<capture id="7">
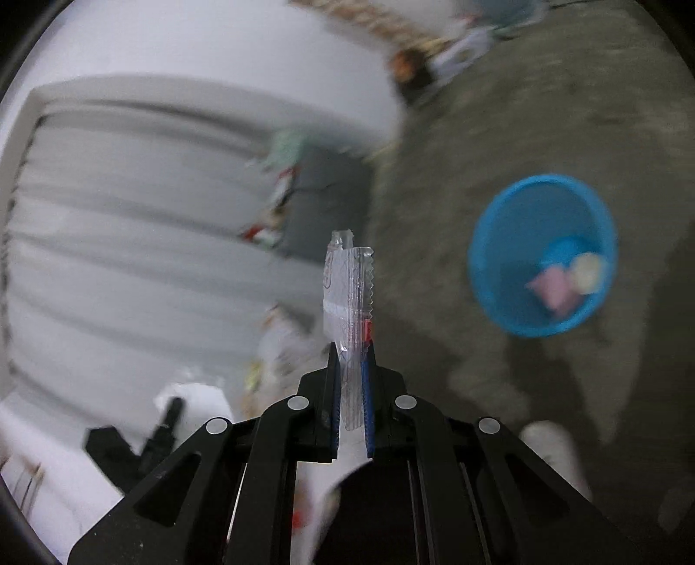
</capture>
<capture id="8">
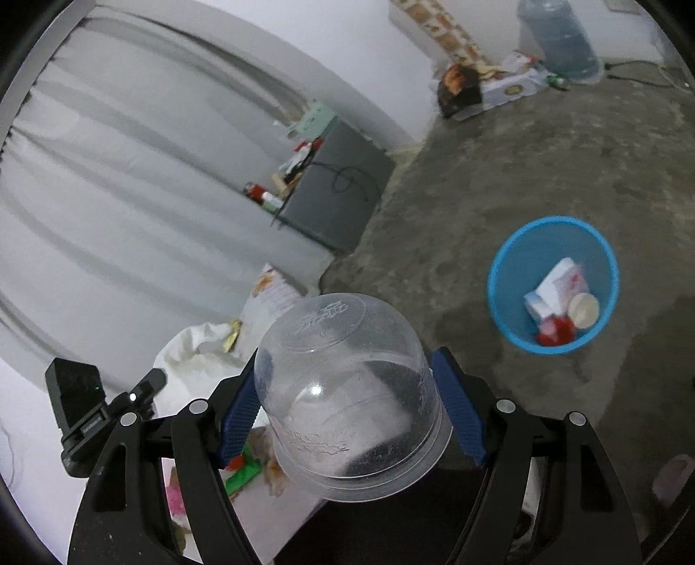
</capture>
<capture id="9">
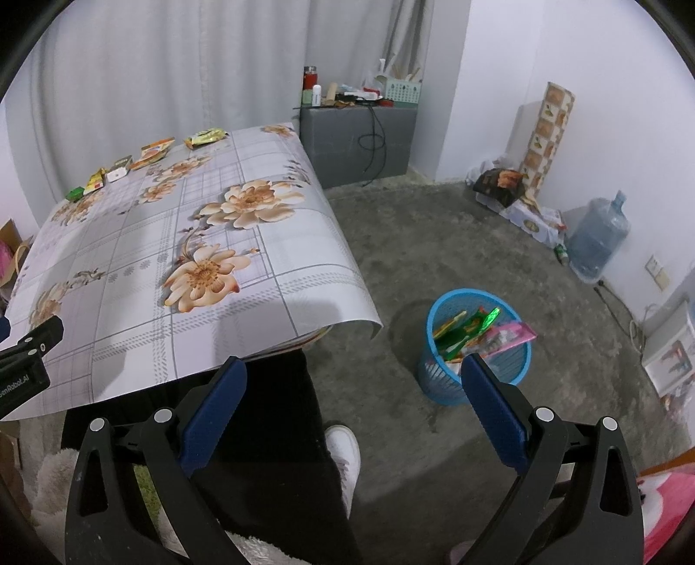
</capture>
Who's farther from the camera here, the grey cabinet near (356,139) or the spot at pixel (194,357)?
the grey cabinet near (356,139)

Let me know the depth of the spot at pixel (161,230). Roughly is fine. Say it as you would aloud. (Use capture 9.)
two hundred seventy-six millimetres

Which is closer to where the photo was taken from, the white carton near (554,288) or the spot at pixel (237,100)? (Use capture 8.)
the white carton near (554,288)

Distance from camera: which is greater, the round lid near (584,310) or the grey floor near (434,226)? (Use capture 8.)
the grey floor

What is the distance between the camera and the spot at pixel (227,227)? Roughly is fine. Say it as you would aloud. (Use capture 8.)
one thousand one hundred millimetres

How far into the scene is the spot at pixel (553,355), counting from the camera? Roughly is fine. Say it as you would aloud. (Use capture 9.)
seven hundred forty-five millimetres

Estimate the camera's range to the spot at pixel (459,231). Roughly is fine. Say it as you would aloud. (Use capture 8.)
eight hundred twenty-nine millimetres

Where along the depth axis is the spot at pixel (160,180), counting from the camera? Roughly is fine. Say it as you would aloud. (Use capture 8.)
eight hundred ninety-two millimetres

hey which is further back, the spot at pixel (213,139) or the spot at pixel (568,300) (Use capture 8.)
the spot at pixel (213,139)

